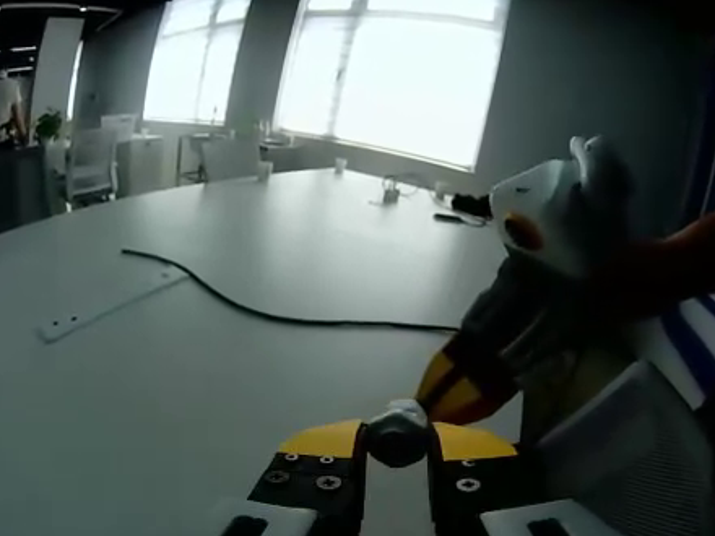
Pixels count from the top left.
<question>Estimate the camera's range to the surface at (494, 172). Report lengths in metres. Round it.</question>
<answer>2.18 metres</answer>
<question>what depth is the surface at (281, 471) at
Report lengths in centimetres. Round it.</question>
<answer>8 centimetres</answer>
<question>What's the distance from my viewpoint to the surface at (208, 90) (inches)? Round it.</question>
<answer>130 inches</answer>
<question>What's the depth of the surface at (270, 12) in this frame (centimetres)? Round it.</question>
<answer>269 centimetres</answer>
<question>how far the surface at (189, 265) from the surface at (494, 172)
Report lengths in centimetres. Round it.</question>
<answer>212 centimetres</answer>
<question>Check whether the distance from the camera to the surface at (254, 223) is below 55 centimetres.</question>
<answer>No</answer>
